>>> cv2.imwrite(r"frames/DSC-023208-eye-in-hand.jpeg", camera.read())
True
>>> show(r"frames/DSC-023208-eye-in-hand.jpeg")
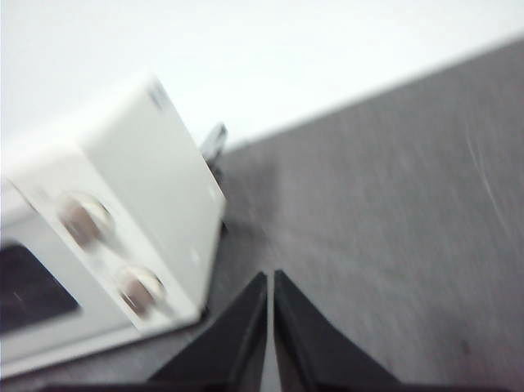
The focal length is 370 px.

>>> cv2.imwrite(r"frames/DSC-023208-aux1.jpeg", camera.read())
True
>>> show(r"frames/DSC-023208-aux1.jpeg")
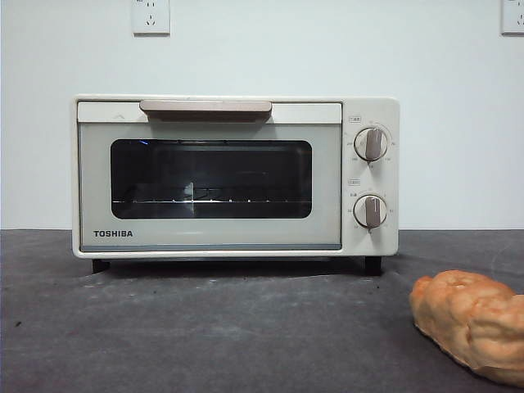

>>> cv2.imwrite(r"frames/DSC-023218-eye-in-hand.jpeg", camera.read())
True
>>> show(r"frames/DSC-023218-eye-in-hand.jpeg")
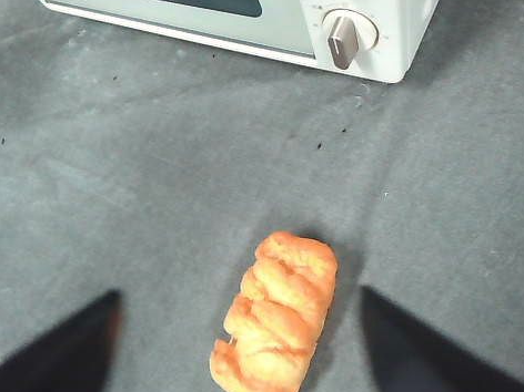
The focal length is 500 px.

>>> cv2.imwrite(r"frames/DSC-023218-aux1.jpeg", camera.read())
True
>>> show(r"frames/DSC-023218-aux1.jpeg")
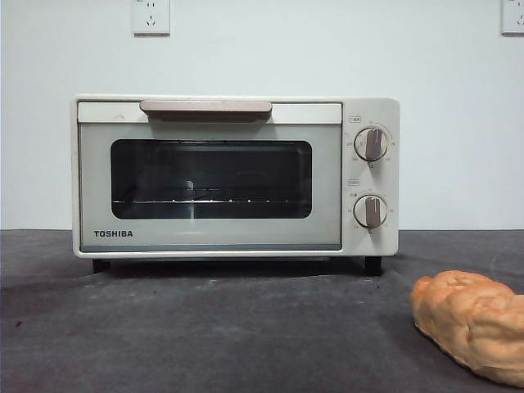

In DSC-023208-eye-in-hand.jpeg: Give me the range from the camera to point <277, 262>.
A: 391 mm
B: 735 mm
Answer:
A
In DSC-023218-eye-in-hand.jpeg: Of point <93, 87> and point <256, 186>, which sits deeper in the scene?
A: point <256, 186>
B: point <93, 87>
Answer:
B
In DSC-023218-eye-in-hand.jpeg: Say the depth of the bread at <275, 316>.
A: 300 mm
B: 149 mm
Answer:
A
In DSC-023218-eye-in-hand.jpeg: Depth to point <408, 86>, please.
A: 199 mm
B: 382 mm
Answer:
B
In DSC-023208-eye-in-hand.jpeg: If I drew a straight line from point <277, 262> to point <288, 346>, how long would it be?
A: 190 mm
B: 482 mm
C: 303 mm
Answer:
C
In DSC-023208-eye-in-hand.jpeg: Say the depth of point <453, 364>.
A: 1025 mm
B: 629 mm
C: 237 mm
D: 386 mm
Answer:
C
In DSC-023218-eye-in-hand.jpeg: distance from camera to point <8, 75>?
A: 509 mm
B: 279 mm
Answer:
A
